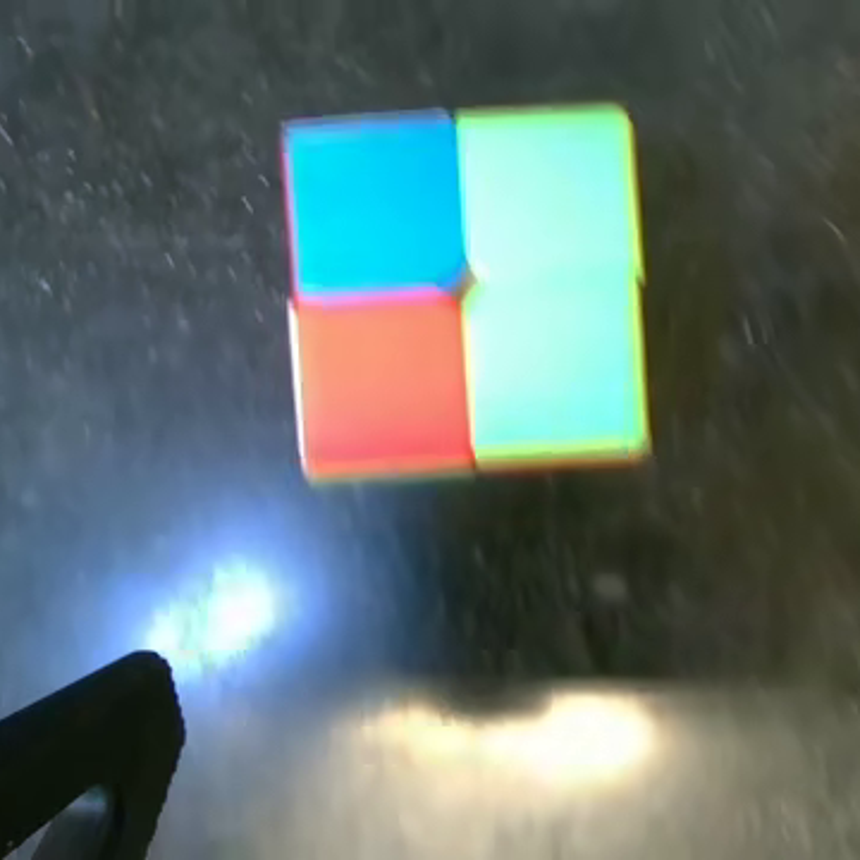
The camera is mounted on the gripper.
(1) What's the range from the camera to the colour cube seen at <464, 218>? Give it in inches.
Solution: 4.4 inches
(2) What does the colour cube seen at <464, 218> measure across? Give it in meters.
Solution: 0.049 meters
